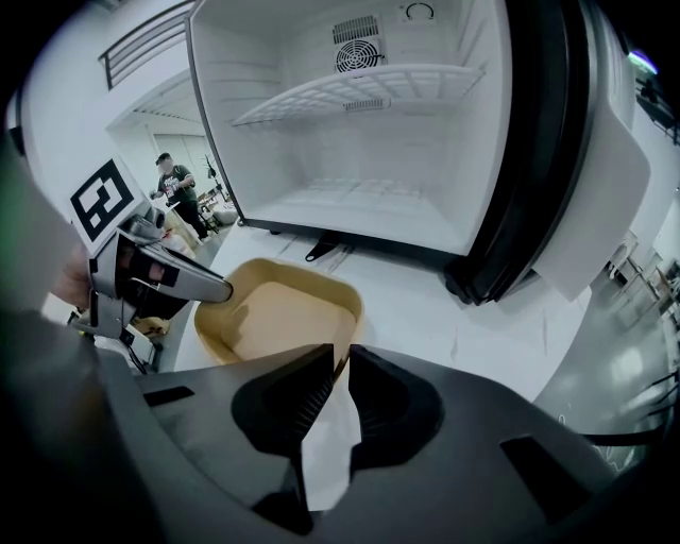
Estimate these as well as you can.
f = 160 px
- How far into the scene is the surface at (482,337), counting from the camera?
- 5.1 inches
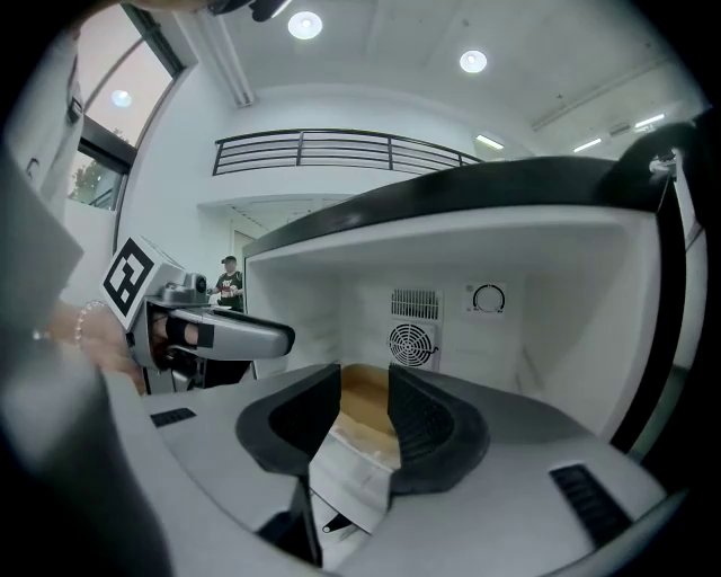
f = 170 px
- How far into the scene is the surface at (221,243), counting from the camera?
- 111.6 inches
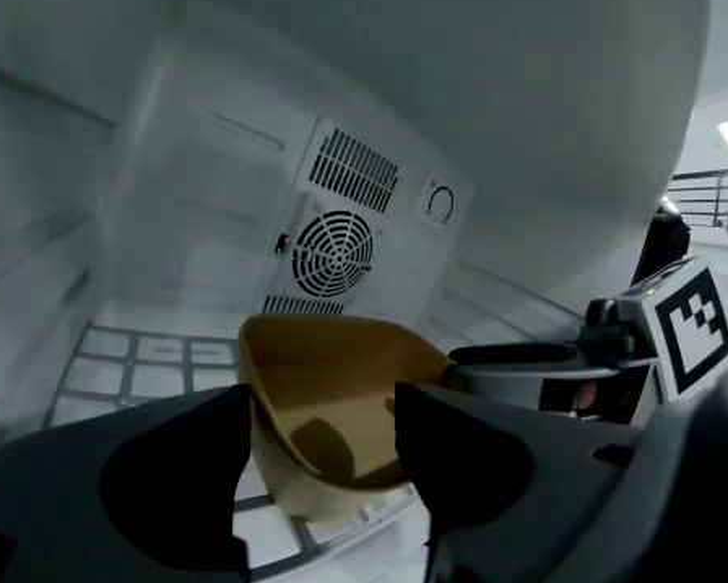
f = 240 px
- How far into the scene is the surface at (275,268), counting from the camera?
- 7.4 inches
